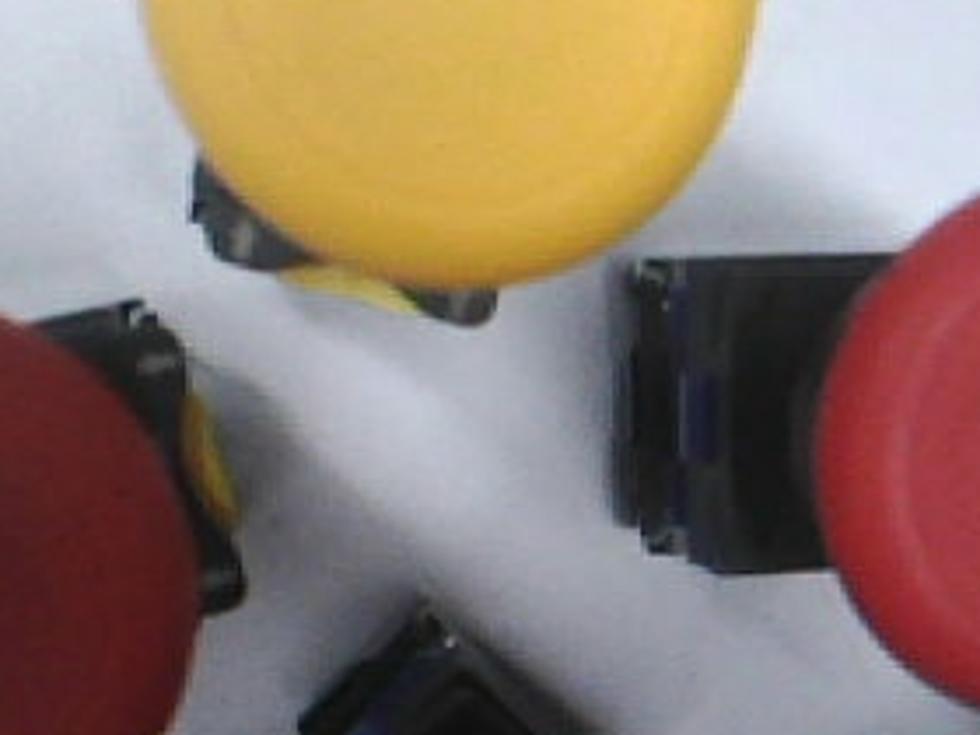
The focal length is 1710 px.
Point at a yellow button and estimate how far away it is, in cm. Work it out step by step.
Location: (456, 54)
Opposite edges: (162, 63), (743, 63)
Apparent span = 743 - 162 = 581 px
True span ≈ 3.6 cm
Distance = focal length × true span / apparent span = 1710 × 3.6 / 581 = 10.6 cm
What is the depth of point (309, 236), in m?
0.108
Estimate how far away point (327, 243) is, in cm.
10.8
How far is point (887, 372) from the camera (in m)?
0.115
